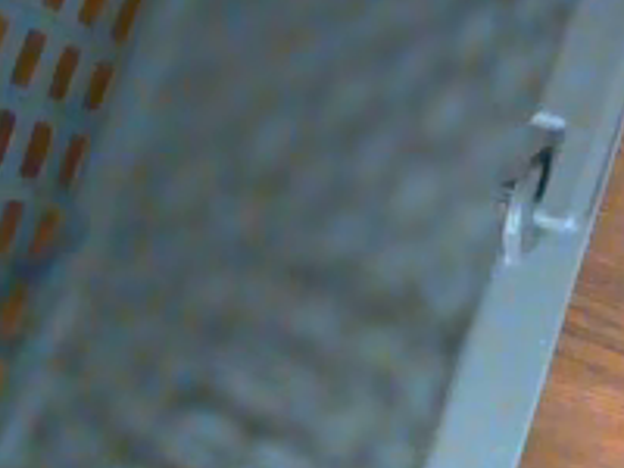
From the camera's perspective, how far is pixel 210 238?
499 mm

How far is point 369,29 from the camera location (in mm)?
480

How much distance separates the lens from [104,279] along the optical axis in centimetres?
51.7

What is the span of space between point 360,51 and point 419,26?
1.22 inches

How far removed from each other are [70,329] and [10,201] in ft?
0.225

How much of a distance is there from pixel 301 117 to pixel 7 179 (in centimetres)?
13.2

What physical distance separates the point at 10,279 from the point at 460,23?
0.241 m

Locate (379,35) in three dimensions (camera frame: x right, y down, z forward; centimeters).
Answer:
(3.2, -9.4, 47.8)

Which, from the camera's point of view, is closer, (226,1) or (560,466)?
(560,466)

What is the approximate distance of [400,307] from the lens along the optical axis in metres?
0.460

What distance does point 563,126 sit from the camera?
0.188 meters

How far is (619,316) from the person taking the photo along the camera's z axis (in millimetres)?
451

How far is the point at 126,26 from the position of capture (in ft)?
1.686

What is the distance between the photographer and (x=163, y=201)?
51.0 cm

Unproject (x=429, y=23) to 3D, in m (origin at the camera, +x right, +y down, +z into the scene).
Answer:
(0.055, -0.099, 0.470)

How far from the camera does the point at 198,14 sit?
515 millimetres

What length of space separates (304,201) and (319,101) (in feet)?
0.157

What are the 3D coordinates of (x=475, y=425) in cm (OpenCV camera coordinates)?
(3.2, 3.7, 19.8)

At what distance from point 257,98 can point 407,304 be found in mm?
125

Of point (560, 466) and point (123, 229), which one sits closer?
point (560, 466)
